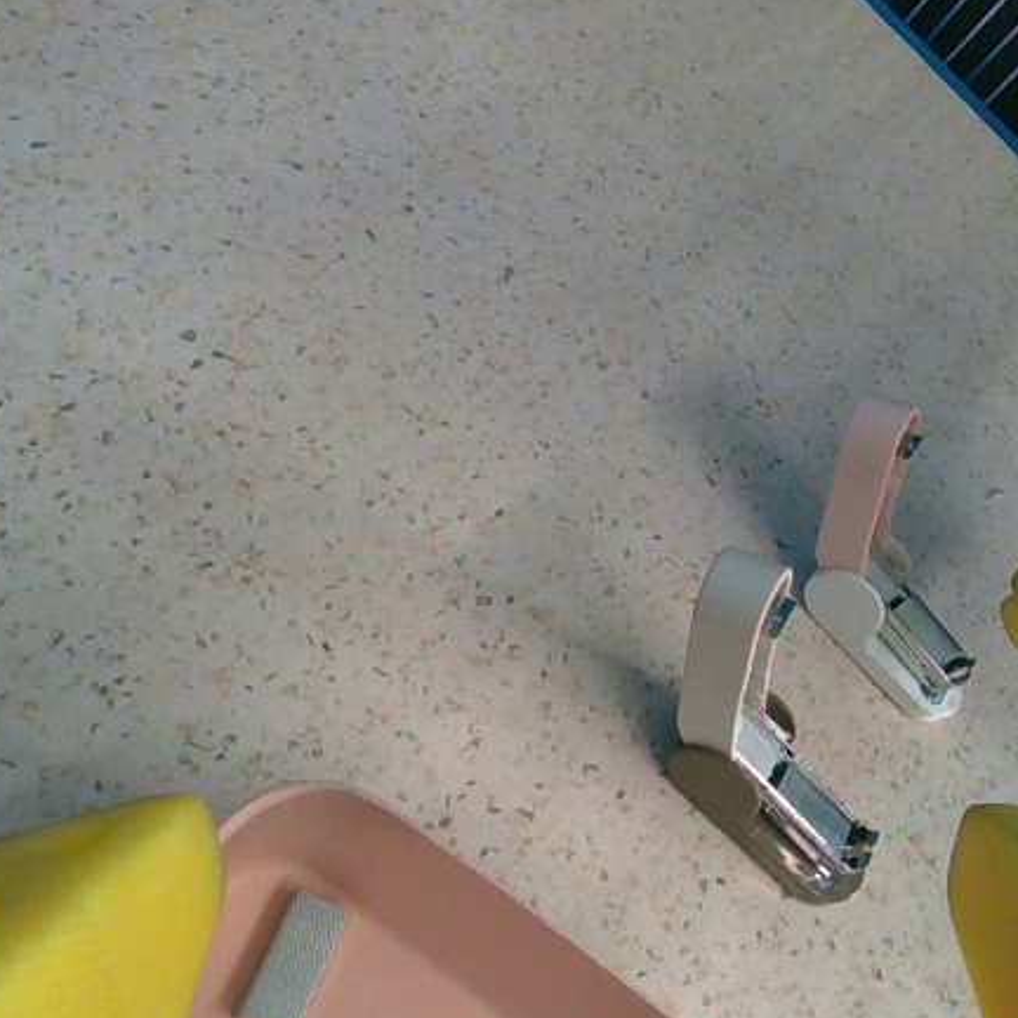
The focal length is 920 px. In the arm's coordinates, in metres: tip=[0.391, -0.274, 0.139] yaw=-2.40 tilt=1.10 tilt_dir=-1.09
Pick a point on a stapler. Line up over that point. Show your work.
Stapler: at (736, 764)
Where the gripper would land: (316, 968)
Offset right in the picture ≈ 0.093 m
Offset up in the picture ≈ 0.050 m
Picture right, in the arm's axes = (cos(yaw), sin(yaw)) = (cos(-2.40), sin(-2.40)) = (-0.737, -0.675)
Picture up, in the arm's axes = (-sin(yaw), cos(yaw)) = (0.675, -0.737)
Move = offset right · picture right + offset up · picture up = 0.093 · (-0.737, -0.675) + 0.050 · (0.675, -0.737) = (-0.035, -0.100) m
New position = tip + move = (0.391, -0.274) + (-0.035, -0.100) = (0.356, -0.374) m
Distance to move = √((-0.035)² + (-0.100)²) = 0.106 m
Lined up to begin with (within 0.02 m)? 0.106 ≥ 0.02, so no
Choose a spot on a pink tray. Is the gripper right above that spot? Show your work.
Pink tray: at (446, 986)
Where the gripper would land: (316, 968)
Offset right in the picture ≈ 0.029 m
Offset up in the picture ≈ -0.001 m
Picture right, in the arm's axes = (cos(yaw), sin(yaw)) = (cos(-2.40), sin(-2.40)) = (-0.737, -0.675)
Picture up, in the arm's axes = (-sin(yaw), cos(yaw)) = (0.675, -0.737)
Move = offset right · picture right + offset up · picture up = 0.029 · (-0.737, -0.675) + (-0.001) · (0.675, -0.737) = (-0.022, -0.019) m
New position = tip + move = (0.391, -0.274) + (-0.022, -0.019) = (0.369, -0.293) m
Distance to move = √((-0.022)² + (-0.019)²) = 0.029 m
Lined up (within 0.02 m)? 0.029 ≥ 0.02, so no
